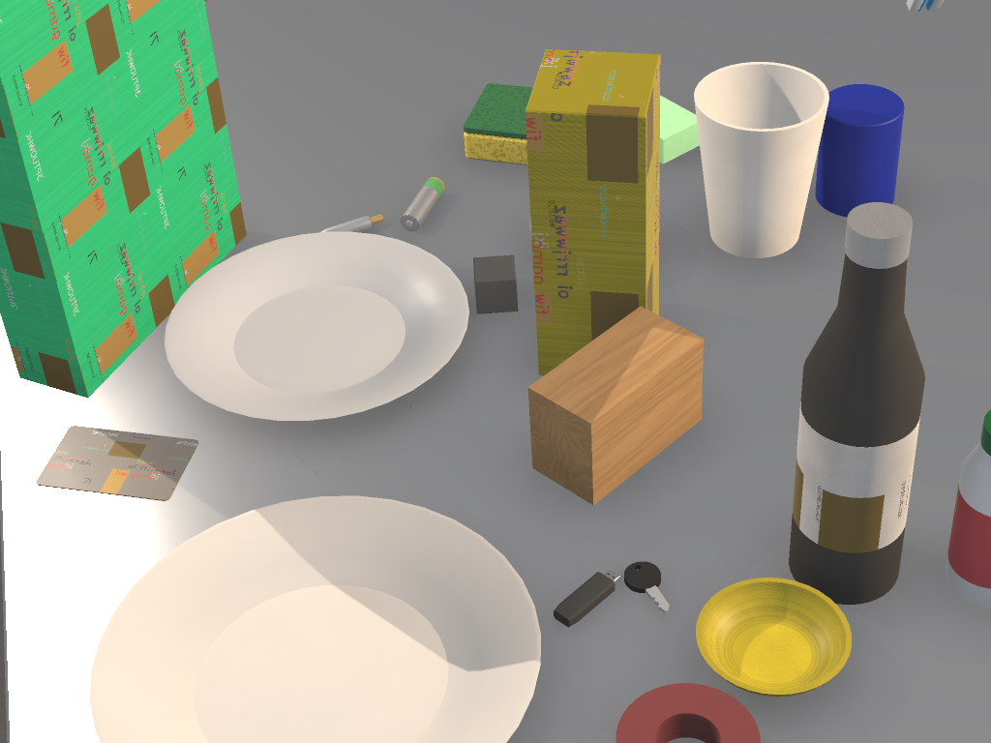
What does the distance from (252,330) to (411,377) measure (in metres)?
0.13

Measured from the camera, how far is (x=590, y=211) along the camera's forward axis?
3.294 feet

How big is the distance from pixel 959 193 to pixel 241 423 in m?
0.53

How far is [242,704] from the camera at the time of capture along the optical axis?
0.90 m

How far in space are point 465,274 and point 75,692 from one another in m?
0.41

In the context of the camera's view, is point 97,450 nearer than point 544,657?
No

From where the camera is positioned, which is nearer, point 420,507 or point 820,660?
point 820,660

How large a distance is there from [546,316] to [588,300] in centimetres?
3.1

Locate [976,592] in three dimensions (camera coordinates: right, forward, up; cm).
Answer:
(25.6, 92.0, -11.8)

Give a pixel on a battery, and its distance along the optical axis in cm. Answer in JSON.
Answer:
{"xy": [422, 204], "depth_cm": 122.4}

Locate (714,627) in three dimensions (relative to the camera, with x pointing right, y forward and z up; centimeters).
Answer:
(11.5, 91.0, -13.5)

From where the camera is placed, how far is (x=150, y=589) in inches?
36.94

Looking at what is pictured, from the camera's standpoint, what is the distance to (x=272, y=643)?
92.8 cm

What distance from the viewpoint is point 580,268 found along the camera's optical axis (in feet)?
3.39

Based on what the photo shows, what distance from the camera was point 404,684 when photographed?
0.90 m

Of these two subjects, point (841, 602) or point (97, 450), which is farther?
point (97, 450)

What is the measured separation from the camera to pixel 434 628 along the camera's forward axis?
930mm

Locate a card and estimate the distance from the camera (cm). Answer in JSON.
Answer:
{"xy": [118, 462], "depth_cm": 105.1}

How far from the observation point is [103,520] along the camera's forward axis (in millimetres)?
1014
